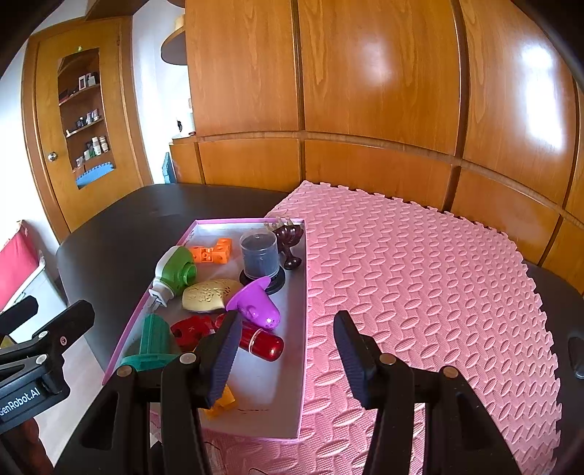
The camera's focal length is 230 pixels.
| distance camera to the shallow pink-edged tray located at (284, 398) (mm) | 167 |
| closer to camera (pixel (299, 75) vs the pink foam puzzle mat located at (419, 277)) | pink foam puzzle mat located at (419, 277) |
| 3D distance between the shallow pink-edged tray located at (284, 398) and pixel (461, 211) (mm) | 540 |
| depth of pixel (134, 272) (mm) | 351 |
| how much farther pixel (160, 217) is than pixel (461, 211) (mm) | 123 |
